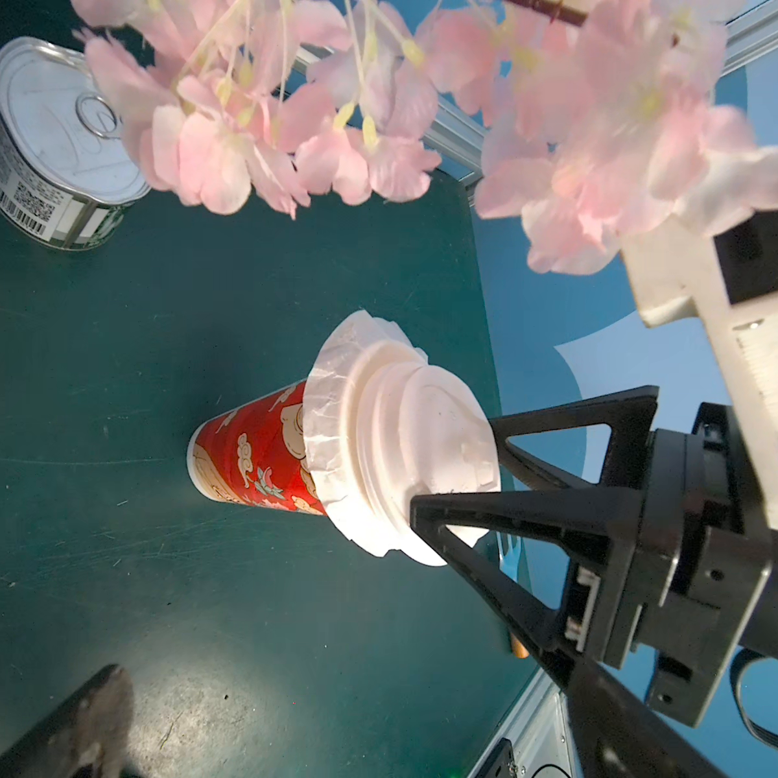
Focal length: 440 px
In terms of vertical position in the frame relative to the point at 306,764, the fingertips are further up.
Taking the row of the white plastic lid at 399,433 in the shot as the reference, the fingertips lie below it.
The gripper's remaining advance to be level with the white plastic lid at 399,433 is 3.7 inches.
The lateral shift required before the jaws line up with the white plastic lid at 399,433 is 0.8 inches to the right.
